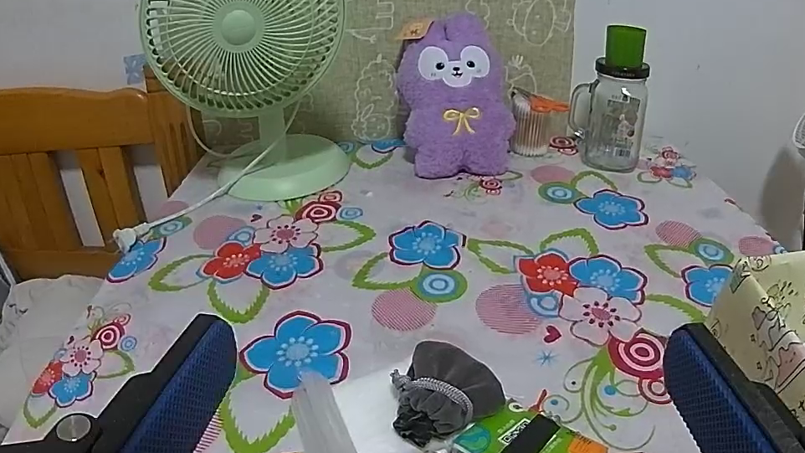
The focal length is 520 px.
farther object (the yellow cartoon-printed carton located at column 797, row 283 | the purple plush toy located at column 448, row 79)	The purple plush toy.
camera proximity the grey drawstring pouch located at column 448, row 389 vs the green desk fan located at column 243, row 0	The grey drawstring pouch.
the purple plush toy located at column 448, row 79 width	12.8 centimetres.
